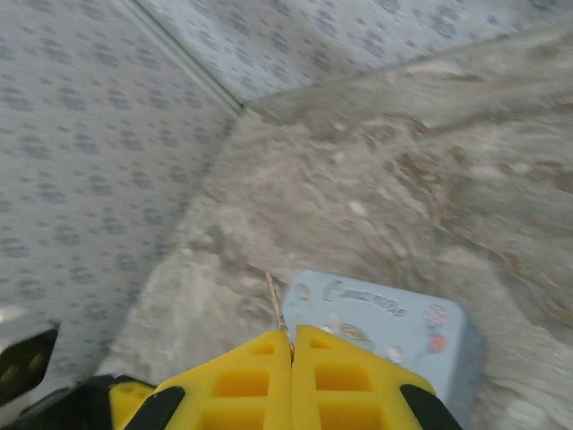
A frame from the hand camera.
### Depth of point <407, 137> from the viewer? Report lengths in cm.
47.0 centimetres

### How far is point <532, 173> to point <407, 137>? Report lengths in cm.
16.4 centimetres

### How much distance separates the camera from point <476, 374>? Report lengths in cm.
28.1 centimetres

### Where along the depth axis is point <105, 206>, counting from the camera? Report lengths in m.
0.710 metres

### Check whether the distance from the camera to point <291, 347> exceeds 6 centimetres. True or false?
True

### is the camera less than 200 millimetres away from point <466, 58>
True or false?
False

